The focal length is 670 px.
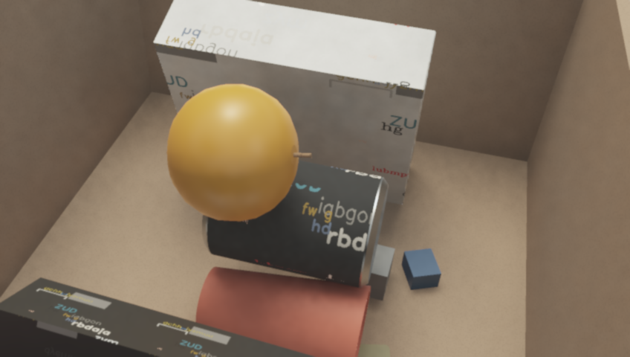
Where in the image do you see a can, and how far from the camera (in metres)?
(311, 227), 0.407 metres

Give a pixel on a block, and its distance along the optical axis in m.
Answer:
[420, 268], 0.513 m

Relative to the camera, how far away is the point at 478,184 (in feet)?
2.00

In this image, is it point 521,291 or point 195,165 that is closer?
point 195,165

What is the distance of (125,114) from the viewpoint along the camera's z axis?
2.109 feet

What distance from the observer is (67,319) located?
269 millimetres

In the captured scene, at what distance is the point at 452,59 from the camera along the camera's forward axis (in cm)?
58.4

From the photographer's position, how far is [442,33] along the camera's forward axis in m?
0.57

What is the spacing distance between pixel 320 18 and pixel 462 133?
214 mm

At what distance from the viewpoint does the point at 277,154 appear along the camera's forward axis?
0.36 metres

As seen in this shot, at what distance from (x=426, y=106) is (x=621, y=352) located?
0.36 meters

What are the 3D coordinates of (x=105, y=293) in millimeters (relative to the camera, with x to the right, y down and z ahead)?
(-158, 86, 502)

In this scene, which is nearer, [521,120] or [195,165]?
[195,165]

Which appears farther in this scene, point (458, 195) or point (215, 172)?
point (458, 195)

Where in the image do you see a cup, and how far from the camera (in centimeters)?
[286, 310], 42.6 centimeters

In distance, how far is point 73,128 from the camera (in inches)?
21.73

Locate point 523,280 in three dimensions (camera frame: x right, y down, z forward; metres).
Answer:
(0.166, 0.081, 0.530)

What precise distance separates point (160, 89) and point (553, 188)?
40.0cm

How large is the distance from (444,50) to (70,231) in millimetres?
350

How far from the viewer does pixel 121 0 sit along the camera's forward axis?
0.59m

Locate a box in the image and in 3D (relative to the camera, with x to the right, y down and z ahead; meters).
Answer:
(312, 74), at (-0.002, -0.072, 0.464)
